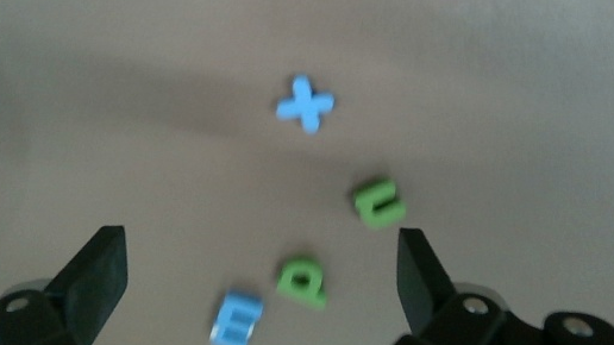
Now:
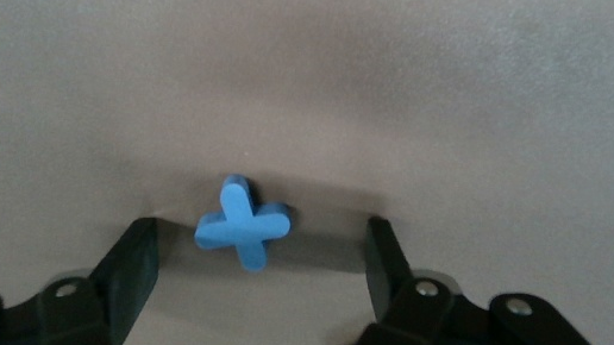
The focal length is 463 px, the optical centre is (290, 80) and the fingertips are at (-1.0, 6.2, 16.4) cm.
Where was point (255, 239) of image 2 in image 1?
[312, 114]
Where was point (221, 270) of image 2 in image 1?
[287, 138]
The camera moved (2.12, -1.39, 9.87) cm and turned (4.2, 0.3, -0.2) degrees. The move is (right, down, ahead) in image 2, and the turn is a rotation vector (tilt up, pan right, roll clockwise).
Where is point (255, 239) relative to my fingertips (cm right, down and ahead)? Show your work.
In image 1: (312, 114)
Lens distortion: small
With the camera's turn undone = (312, 114) rotated by (-4.2, -0.3, 0.2) degrees = (310, 148)
Parallax in y = 148 − 239 = -91 px
Pixels from centre = 148 − 80 = 68 px
Depth = (focal length × move down − pixels from centre × move ahead) / parallax = (463 × (-1.39) − 68 × 9.87) / (-91) = (-643.57 − 671.16) / (-91) = -1314.73 / (-91) = 14.4 cm
Right of the camera = (x − centre x) × depth / focal length = (255 − 290) × 14.4 / 463 = -1.1 cm
Down from the camera = (y − centre y) × depth / focal length = (239 − 80) × 14.4 / 463 = 4.9 cm
Offset = (right, down, depth) − fingertips = (-1.1, 4.9, 14.4) − (-1.0, 6.2, 16.4) = (-0.1, -1.3, -2.0) cm
Would closing now pinch that exact spot? maybe
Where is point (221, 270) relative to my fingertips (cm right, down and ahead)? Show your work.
In image 1: (287, 138)
Lens distortion: small
With the camera's turn undone = (287, 138) rotated by (-4.2, -0.3, 0.2) degrees = (284, 173)
Parallax in y = 173 − 270 = -97 px
Pixels from centre = 173 − 80 = 93 px
Depth = (focal length × move down − pixels from centre × move ahead) / parallax = (463 × (-1.39) − 93 × 9.87) / (-97) = (-643.57 − 917.91) / (-97) = -1561.48 / (-97) = 16.1 cm
Right of the camera = (x − centre x) × depth / focal length = (221 − 290) × 16.1 / 463 = -2.4 cm
Down from the camera = (y − centre y) × depth / focal length = (270 − 80) × 16.1 / 463 = 6.6 cm
Offset = (right, down, depth) − fingertips = (-2.4, 6.6, 16.1) − (-1.0, 6.2, 16.4) = (-1.4, 0.4, -0.3) cm
Would closing now pinch that exact spot? yes
